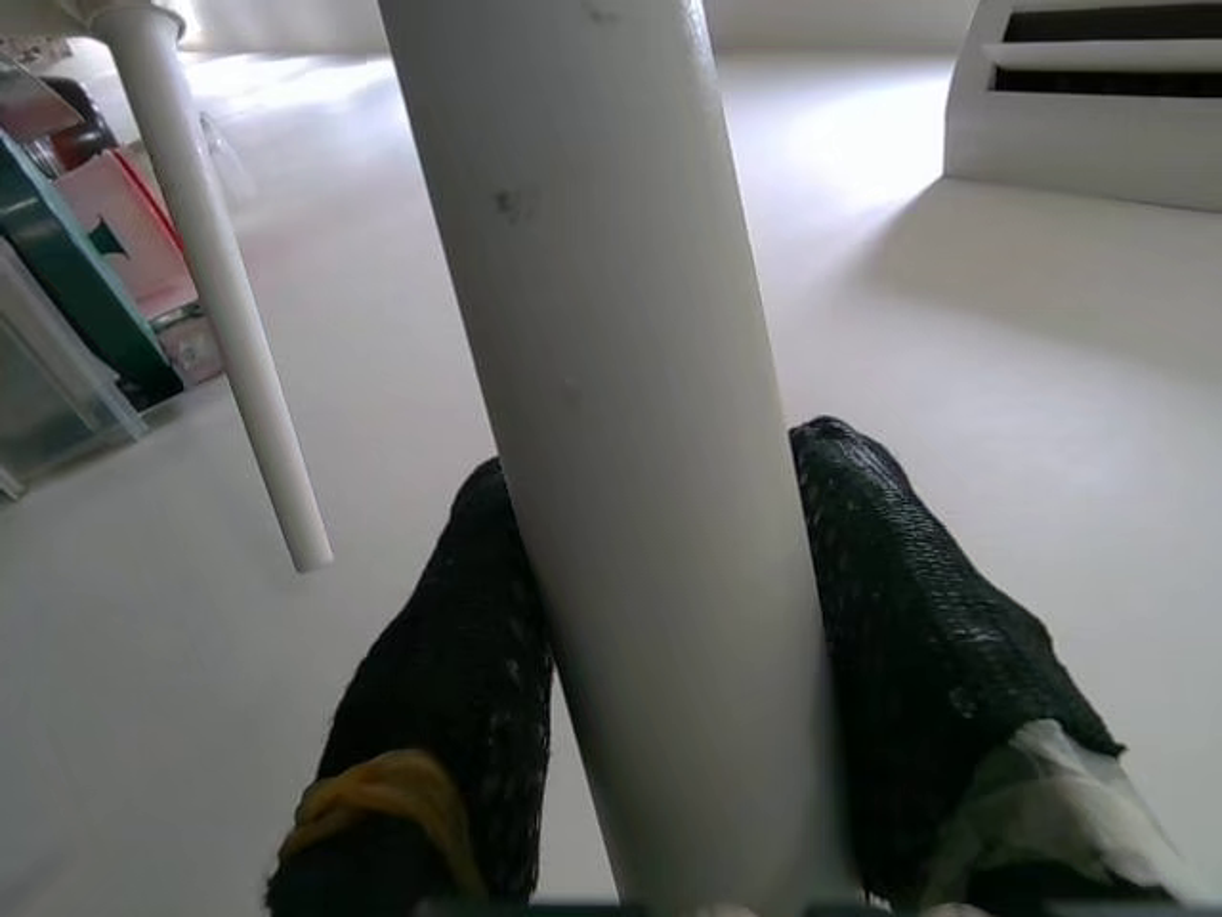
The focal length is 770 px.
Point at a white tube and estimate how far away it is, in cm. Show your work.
Location: (611, 381)
Endpoints: (507, 474), (784, 417)
Size in pixels = sqrt((784 - 507)**2 + (474 - 417)**2) = 283 px
Physical size ~ 2.5 cm
Distance from the camera = focal length * physical size / size in pixels = 770 * 2.5 / 283 = 6.8 cm
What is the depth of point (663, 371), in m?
0.062
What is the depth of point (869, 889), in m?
0.067
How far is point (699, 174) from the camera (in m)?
0.064
